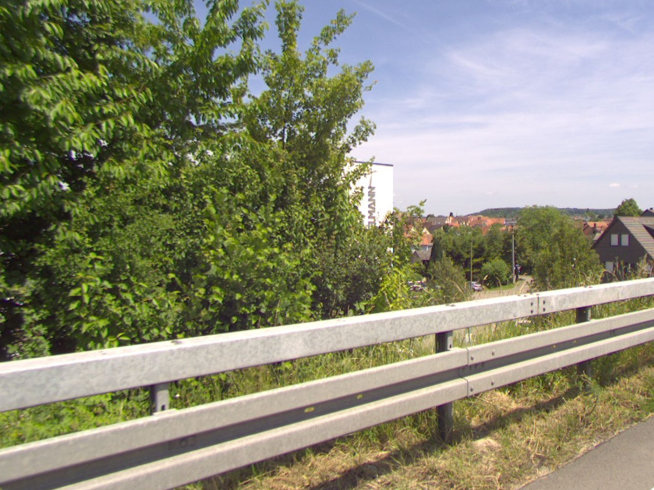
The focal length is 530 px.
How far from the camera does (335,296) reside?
7127 millimetres

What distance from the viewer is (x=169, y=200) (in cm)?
660

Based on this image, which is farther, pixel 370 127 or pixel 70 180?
pixel 370 127

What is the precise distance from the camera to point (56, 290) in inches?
222

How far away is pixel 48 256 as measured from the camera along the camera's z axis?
17.7 feet

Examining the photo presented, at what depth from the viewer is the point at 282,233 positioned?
727cm

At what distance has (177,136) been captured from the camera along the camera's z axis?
22.2ft

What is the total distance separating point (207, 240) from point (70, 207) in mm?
1864

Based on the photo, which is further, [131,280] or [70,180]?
[70,180]

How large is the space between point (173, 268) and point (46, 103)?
2.13 meters

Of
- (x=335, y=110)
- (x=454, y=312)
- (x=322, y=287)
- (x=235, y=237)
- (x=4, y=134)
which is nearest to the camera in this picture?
(x=4, y=134)

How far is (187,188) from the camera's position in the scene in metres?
6.58

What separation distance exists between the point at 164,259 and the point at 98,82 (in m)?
2.01

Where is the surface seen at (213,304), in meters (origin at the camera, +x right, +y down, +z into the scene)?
(-1.16, 0.58, 5.57)

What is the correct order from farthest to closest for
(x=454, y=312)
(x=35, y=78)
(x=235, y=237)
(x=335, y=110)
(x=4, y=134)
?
(x=454, y=312)
(x=335, y=110)
(x=235, y=237)
(x=35, y=78)
(x=4, y=134)

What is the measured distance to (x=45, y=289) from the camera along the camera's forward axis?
18.7 ft

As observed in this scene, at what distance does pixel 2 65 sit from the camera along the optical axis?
16.1 ft

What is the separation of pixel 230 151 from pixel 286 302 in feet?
6.78

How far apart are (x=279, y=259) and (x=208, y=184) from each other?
1.39m

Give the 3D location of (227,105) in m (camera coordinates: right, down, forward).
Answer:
(-1.29, -1.75, 6.99)

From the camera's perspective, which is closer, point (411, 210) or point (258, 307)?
point (258, 307)

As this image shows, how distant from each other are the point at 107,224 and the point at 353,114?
4.01 meters

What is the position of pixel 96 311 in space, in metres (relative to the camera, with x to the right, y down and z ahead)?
(-2.37, 0.66, 5.66)
